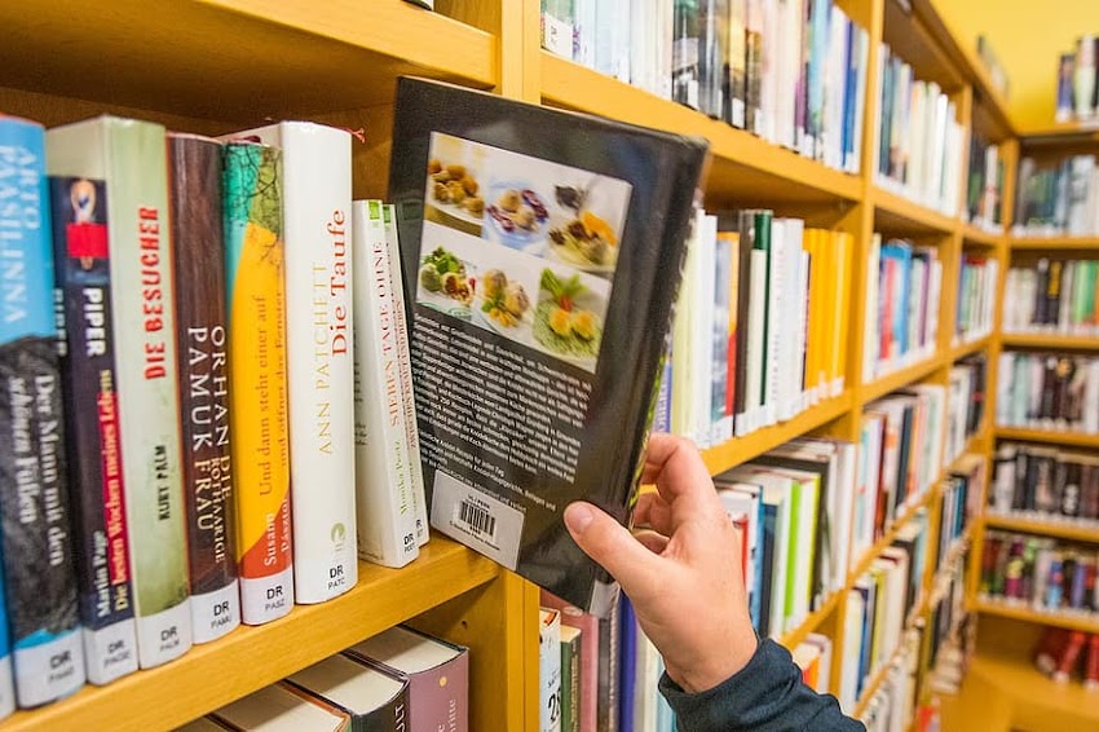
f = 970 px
> To pick up the hardcover book @ (533,316), how wide is it across in centimeters? Just the number.
12.0
> the white book spine @ (317,355) how wide
Report lengths in centimeters. Just the number.
2.9
> Work out how long the book @ (140,365) is. Report lengths in centimeters. Just the number.
20.5
> Which is further off, the book @ (140,365) or the hardcover book @ (533,316)?
hardcover book
